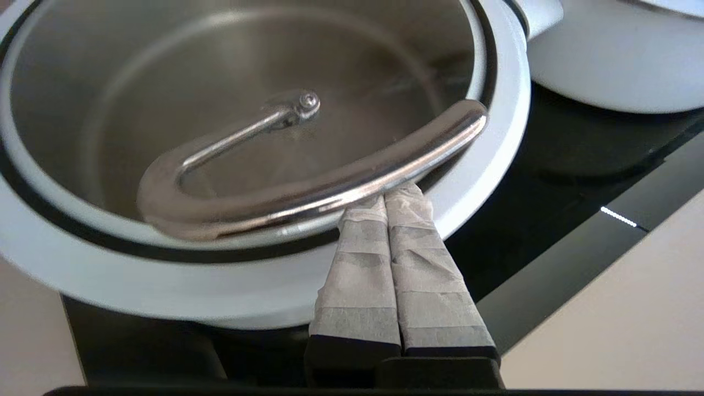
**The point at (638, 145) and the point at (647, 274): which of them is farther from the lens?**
That would be the point at (638, 145).

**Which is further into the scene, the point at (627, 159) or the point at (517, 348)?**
The point at (627, 159) is more distant.

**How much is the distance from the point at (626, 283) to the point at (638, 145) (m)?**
About 0.156 meters, straight-line.

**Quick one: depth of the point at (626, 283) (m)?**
Estimated at 0.301 meters.

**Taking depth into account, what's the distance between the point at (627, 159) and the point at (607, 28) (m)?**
0.132 meters

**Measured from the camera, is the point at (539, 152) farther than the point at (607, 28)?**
yes

